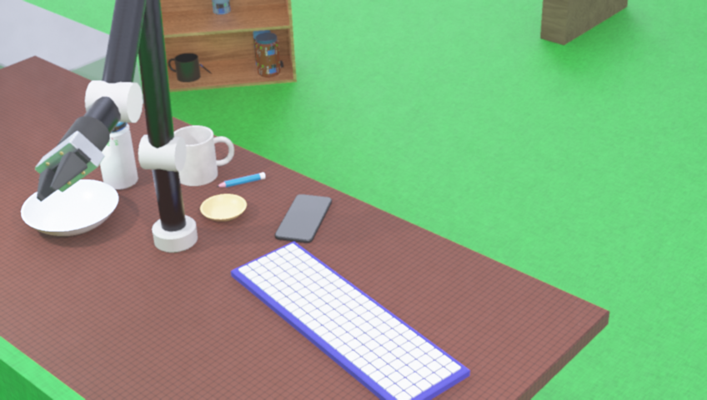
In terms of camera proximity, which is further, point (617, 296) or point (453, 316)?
point (617, 296)

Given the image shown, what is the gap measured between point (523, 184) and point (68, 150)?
2087 millimetres

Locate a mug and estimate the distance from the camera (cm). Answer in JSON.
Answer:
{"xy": [201, 155], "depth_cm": 193.7}

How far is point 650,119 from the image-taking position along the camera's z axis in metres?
3.549

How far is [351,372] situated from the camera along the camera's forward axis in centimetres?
149.6

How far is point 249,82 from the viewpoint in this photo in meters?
3.880

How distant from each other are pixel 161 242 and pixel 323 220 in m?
0.289

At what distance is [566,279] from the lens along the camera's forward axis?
279.8cm

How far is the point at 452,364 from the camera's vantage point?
1.489m

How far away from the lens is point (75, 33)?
2914 mm

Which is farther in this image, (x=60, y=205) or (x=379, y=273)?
(x=60, y=205)

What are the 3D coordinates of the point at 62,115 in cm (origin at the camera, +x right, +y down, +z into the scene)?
(-63.1, -18.4, 223.4)

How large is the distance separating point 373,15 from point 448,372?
312.2cm

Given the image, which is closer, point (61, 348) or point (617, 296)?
point (61, 348)

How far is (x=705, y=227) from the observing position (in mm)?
2988

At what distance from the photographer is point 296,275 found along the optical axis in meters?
1.685

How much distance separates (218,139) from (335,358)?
0.611 metres

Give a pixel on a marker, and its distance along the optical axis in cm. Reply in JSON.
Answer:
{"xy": [243, 180], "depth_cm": 196.0}

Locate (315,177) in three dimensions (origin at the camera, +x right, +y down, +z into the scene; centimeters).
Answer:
(-12.1, -7.1, 329.4)
